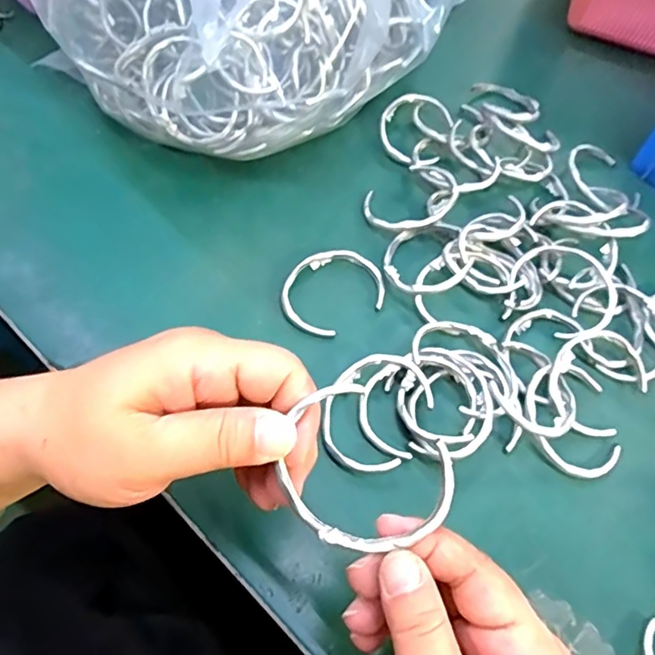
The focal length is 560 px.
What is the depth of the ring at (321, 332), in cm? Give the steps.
Edge pixels: (280, 294), (385, 294)
Physical size ≈ 6.6 cm
Size in pixels = 385 − 280 = 105 px
Depth = focal length × physical size ÷ size in pixels = 560 × 6.6 ÷ 105 = 35.2 cm
